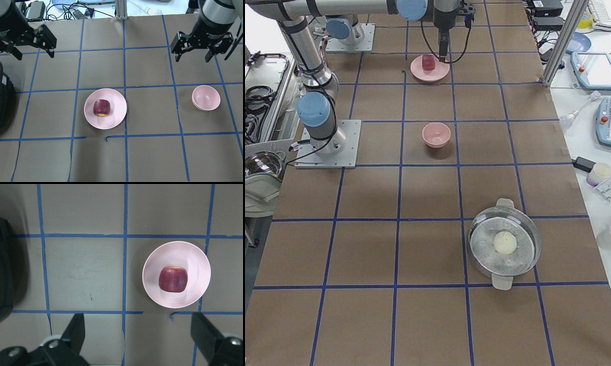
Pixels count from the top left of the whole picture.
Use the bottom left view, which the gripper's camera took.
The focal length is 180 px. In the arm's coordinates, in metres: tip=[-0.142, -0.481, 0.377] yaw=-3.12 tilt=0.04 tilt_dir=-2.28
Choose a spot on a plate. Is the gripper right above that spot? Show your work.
Plate: at (191, 258)
Where the gripper would land: (128, 265)
Gap right in the picture ~ 0.180 m
Gap up in the picture ~ 0.019 m
Picture right, in the arm's axes = (cos(yaw), sin(yaw)) = (cos(-3.12), sin(-3.12)) = (-1.000, -0.022)
Picture up, in the arm's axes = (-sin(yaw), cos(yaw)) = (0.022, -1.000)
Move = gap right * picture right + gap up * picture up = 0.180 * (-1.000, -0.022) + 0.019 * (0.022, -1.000) = (-0.180, -0.023) m
Goal = tip + move = (-0.142, -0.481) + (-0.180, -0.023) = (-0.322, -0.504) m
Distance to move = sqrt((-0.180)**2 + (-0.023)**2) = 0.181 m
Lined up (within 0.02 m)? 0.181 >= 0.02, so no
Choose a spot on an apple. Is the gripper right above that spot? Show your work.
Apple: at (173, 278)
Where the gripper would land: (128, 265)
Gap right in the picture ~ 0.113 m
Gap up in the picture ~ -0.028 m
Picture right, in the arm's axes = (cos(yaw), sin(yaw)) = (cos(-3.12), sin(-3.12)) = (-1.000, -0.022)
Picture up, in the arm's axes = (-sin(yaw), cos(yaw)) = (0.022, -1.000)
Move = gap right * picture right + gap up * picture up = 0.113 * (-1.000, -0.022) + (-0.028) * (0.022, -1.000) = (-0.114, 0.026) m
Goal = tip + move = (-0.142, -0.481) + (-0.114, 0.026) = (-0.256, -0.455) m
Distance to move = sqrt((-0.114)**2 + 0.026**2) = 0.117 m
Lined up (within 0.02 m)? 0.117 >= 0.02, so no
